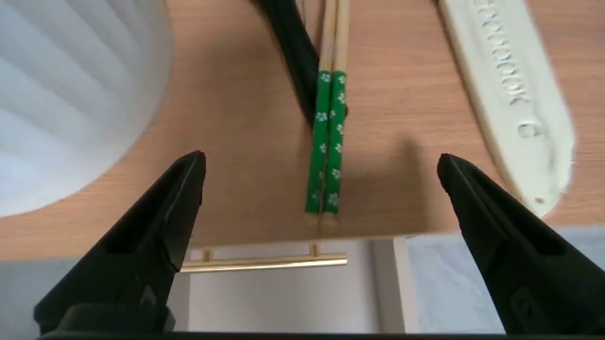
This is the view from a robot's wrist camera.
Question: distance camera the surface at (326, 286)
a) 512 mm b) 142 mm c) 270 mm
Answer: a)

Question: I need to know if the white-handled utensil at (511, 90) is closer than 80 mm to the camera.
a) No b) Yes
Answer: a)

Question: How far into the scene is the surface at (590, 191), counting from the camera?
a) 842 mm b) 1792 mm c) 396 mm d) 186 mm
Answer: d)

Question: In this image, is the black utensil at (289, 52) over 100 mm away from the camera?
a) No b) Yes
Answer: b)

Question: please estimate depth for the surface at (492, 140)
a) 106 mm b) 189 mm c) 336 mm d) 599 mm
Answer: b)

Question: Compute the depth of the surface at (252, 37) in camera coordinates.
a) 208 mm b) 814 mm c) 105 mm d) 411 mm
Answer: a)

